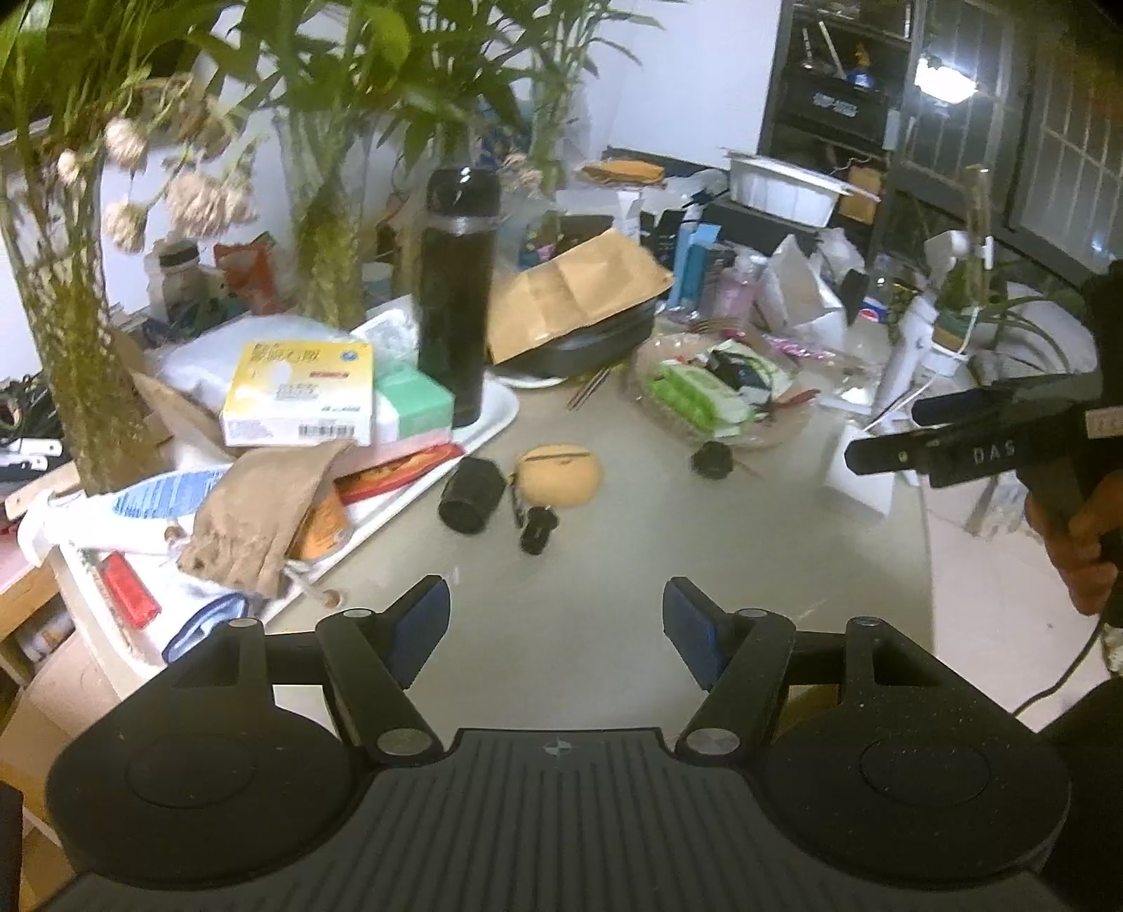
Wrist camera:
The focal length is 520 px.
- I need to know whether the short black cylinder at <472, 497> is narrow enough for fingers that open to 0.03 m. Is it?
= Nope.
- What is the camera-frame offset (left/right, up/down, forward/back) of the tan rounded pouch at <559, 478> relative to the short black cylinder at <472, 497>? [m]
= 0.062 right, then 0.013 up, then 0.032 forward
